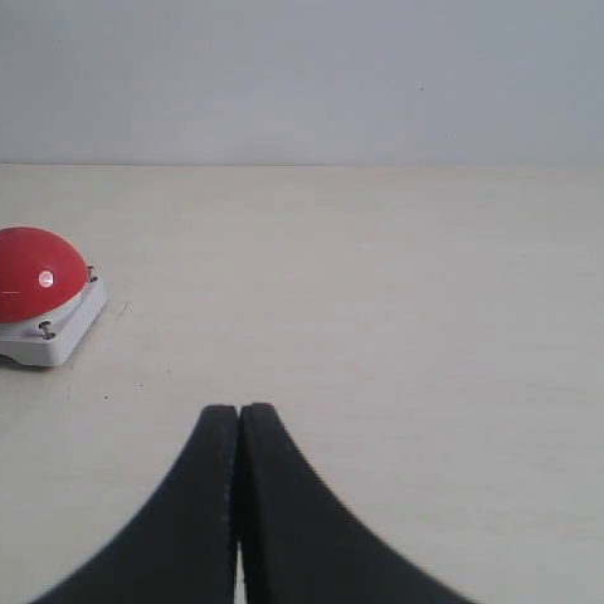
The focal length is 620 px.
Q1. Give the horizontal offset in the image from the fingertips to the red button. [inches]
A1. Left by 5.3 inches

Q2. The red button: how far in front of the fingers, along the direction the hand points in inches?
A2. Roughly 10.8 inches

